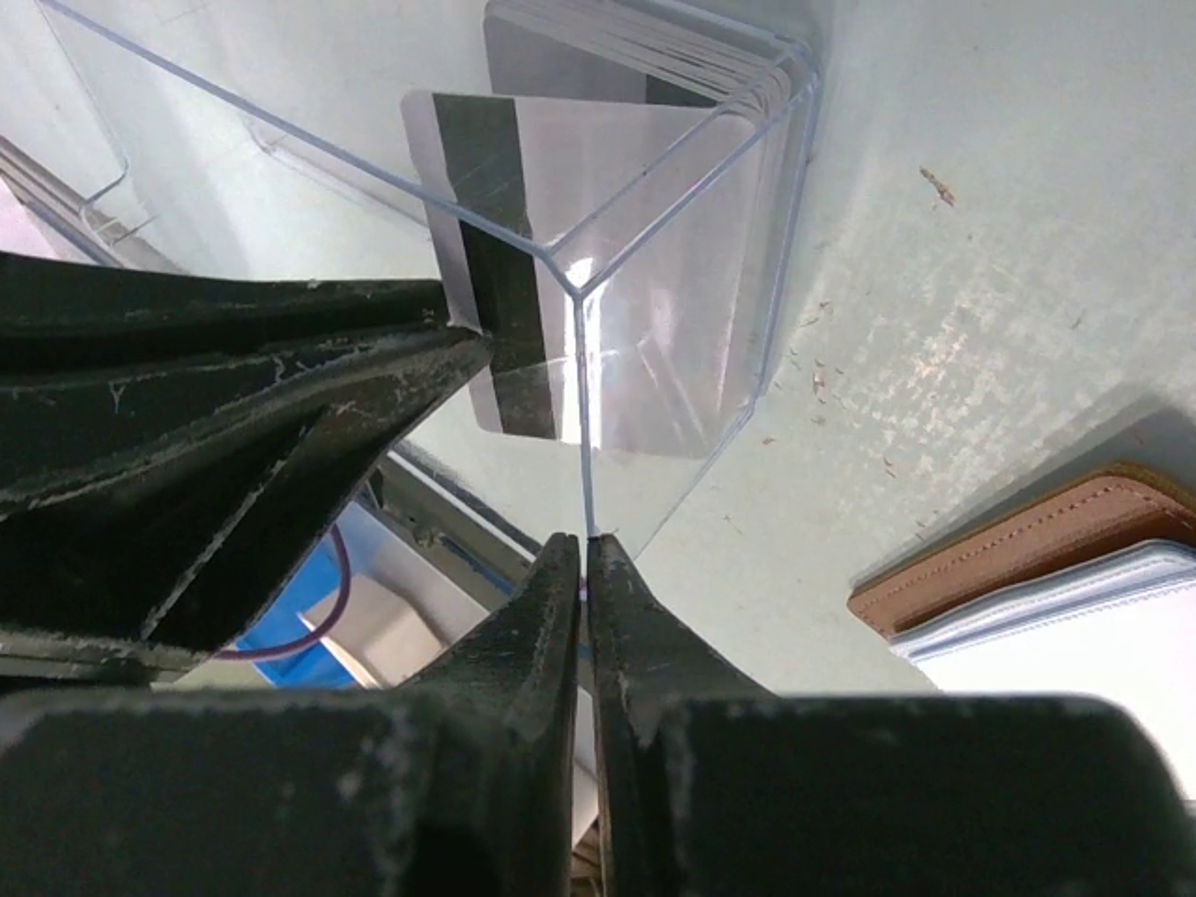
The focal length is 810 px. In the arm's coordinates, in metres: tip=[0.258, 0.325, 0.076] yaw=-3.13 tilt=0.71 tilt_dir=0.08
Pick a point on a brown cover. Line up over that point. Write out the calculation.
Brown cover: at (1122, 509)
Where the gripper would land: (764, 360)
Error right in the picture: about 0.070 m
Error up in the picture: about 0.015 m (measured in the arm's xy plane; from this camera angle, the point appears below the landing spot)
Picture right, in the arm's axes = (cos(yaw), sin(yaw)) = (cos(-3.13), sin(-3.13)) = (-1.000, -0.012)
Picture up, in the arm's axes = (-sin(yaw), cos(yaw)) = (0.012, -1.000)
Move = error right * picture right + error up * picture up = 0.070 * (-1.000, -0.012) + 0.015 * (0.012, -1.000) = (-0.070, -0.016) m
Target = tip + move = (0.258, 0.325) + (-0.070, -0.016) = (0.188, 0.309) m
Distance to move = sqrt((-0.070)^2 + (-0.016)^2) = 0.072 m
Lined up before the move (within 0.02 m)? 0.072 >= 0.02, so no
